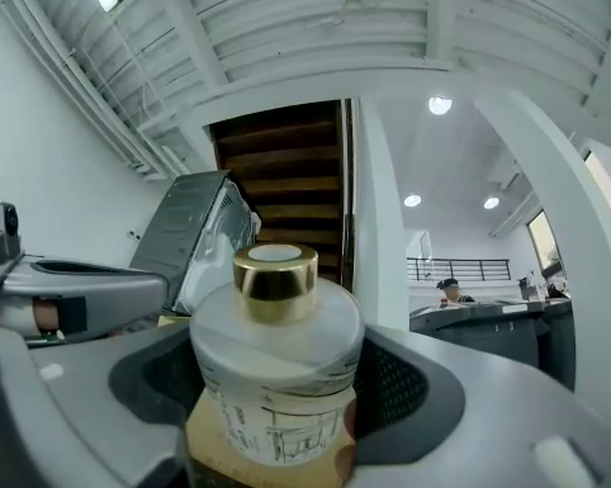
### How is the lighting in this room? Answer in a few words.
Bright, with ceiling lights on

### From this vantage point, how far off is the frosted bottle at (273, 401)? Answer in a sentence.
The depth is 0.05 m.

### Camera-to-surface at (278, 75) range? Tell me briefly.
Roughly 1.01 m.

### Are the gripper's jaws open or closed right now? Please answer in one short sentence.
The gripper is partly open, with its jaws on either side of a bottle.

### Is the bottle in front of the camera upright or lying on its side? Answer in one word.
Upright

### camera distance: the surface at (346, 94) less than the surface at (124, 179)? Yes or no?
Yes

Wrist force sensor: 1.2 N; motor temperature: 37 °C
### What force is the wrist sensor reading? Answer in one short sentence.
The wrist force sensor reads 1.2 N.

